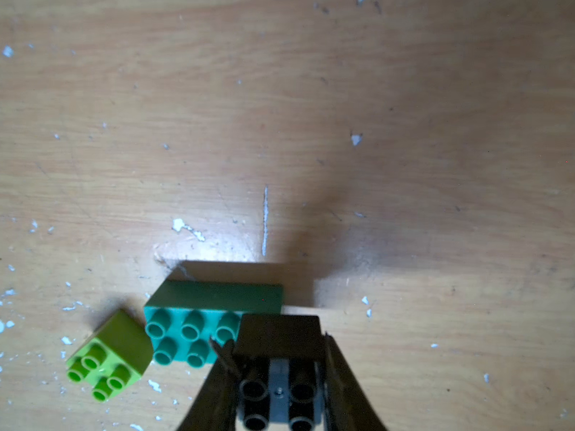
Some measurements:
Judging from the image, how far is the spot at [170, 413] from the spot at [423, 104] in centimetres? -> approx. 21.9 cm
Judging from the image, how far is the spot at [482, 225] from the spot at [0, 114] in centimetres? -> approx. 20.9 cm
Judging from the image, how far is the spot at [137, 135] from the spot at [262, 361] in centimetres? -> approx. 9.4 cm
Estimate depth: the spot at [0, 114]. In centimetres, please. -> approx. 9.6 cm
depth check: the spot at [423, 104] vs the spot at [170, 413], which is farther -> the spot at [170, 413]
